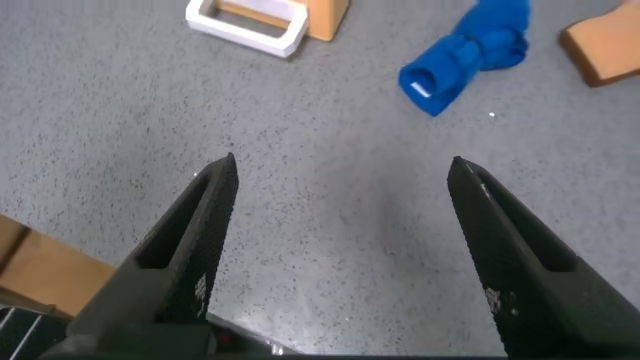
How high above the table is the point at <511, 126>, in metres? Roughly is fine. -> 0.00m
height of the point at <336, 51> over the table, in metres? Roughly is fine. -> 0.00m
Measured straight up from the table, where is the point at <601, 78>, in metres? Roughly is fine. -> 0.02m
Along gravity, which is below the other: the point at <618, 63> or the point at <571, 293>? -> The point at <618, 63>
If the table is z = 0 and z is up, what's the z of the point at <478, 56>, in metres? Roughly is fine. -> 0.04m
